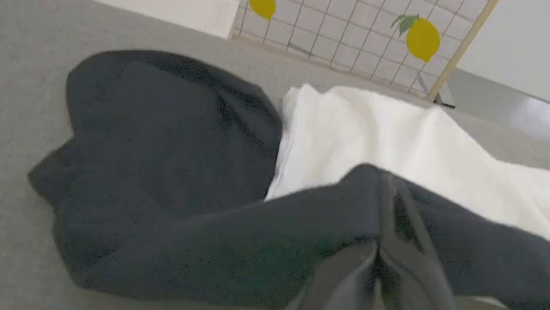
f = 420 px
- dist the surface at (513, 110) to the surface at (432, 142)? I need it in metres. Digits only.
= 1.053
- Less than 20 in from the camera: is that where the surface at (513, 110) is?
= No.
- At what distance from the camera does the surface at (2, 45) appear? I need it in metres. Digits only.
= 0.300
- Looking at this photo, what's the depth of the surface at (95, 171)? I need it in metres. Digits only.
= 0.228
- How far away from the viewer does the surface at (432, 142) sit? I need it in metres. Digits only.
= 0.304
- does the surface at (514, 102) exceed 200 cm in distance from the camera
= No.
